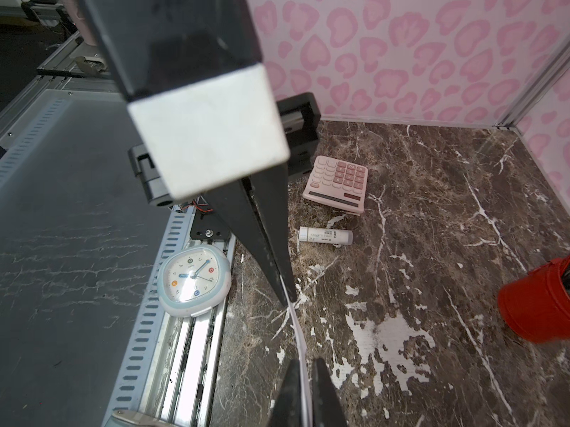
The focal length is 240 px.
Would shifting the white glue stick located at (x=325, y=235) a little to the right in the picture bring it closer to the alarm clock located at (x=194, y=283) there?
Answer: no
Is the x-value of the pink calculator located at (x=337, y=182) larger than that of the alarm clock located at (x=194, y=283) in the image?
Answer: yes
